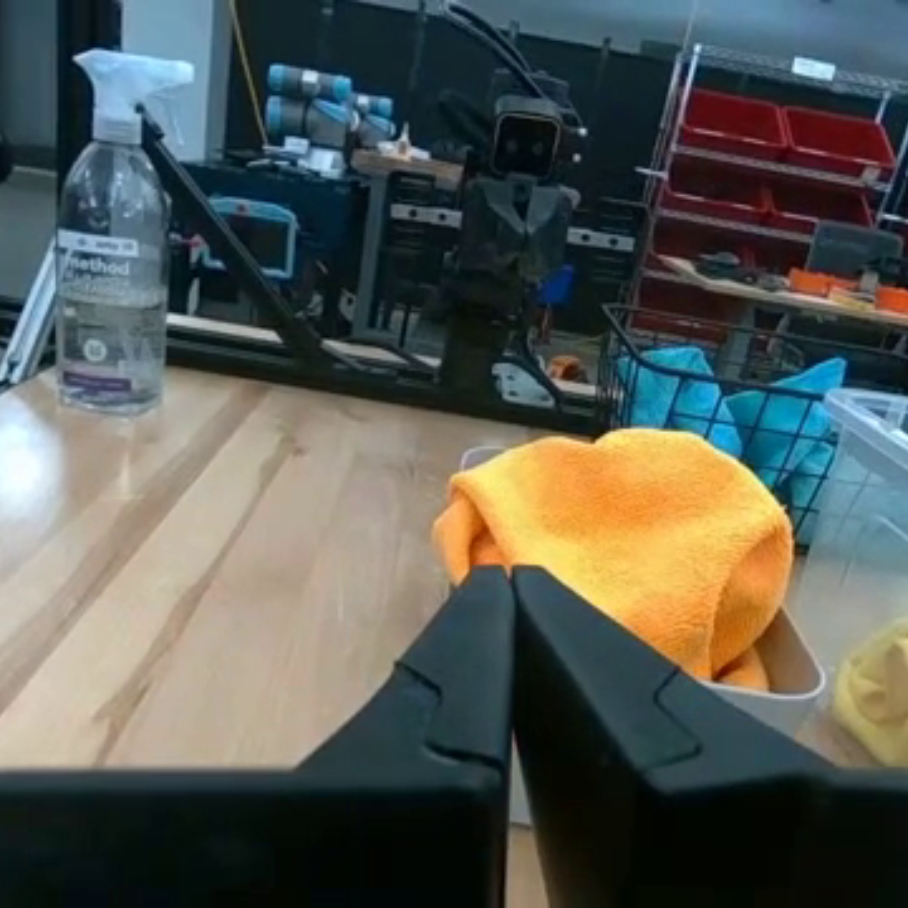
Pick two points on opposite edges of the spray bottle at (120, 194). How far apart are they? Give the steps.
Actual size ≈ 25.2 cm
Edge pixels: (99, 409), (135, 55)
Apparent size = sqrt((135 - 99)^2 + (409 - 55)^2) = 356 px
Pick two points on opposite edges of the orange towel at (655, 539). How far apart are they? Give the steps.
Actual size ≈ 13.3 cm
Edge pixels: (476, 468), (783, 591)
Apparent size = sqrt((783 - 476)^2 + (591 - 468)^2) = 331 px
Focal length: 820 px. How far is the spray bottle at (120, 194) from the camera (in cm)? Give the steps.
Depth = focal length * actual size / apparent size = 820 * 25.2 / 356 = 58.0 cm
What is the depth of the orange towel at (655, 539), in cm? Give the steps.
Depth = focal length * actual size / apparent size = 820 * 13.3 / 331 = 32.9 cm
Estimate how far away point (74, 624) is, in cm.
37.5
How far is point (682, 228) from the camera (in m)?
3.966
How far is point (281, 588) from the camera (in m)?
0.432
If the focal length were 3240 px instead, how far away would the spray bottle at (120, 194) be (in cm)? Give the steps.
Depth = focal length * actual size / apparent size = 3240 * 25.2 / 356 = 229.3 cm
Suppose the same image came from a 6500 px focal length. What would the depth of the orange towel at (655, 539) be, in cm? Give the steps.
Depth = focal length * actual size / apparent size = 6500 * 13.3 / 331 = 261.2 cm
